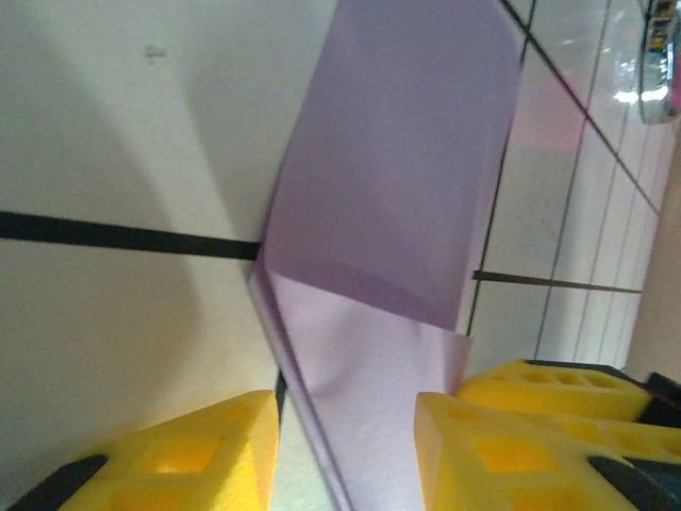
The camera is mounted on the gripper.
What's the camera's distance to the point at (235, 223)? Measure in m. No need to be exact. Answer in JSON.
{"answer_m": 0.09}
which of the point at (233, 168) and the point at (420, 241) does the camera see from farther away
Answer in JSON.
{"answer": "point at (420, 241)"}
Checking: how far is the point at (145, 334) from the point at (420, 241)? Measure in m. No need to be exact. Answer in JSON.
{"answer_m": 0.09}
